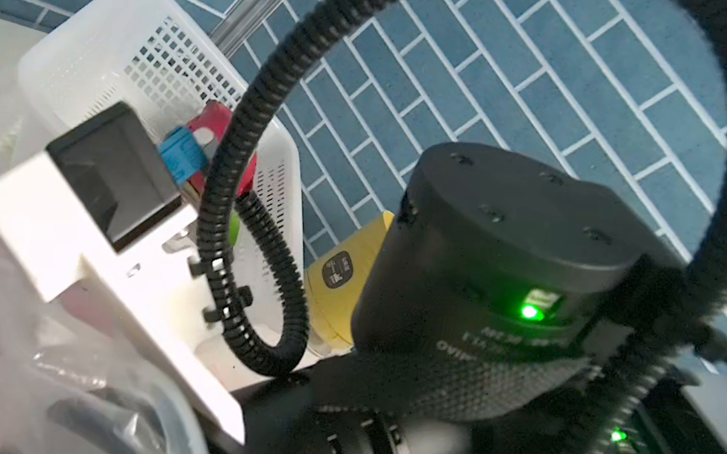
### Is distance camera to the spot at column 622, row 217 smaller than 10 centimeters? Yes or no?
No

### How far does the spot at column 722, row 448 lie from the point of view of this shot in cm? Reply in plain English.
The distance from the camera to the spot at column 722, row 448 is 17.9 centimeters.

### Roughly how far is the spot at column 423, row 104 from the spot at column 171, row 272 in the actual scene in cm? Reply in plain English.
The vector from the spot at column 423, row 104 to the spot at column 171, row 272 has a length of 61.7 centimeters.

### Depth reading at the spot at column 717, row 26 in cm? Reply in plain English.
The spot at column 717, row 26 has a depth from the camera of 10.4 centimeters.

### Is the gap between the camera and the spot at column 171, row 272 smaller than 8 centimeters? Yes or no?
No

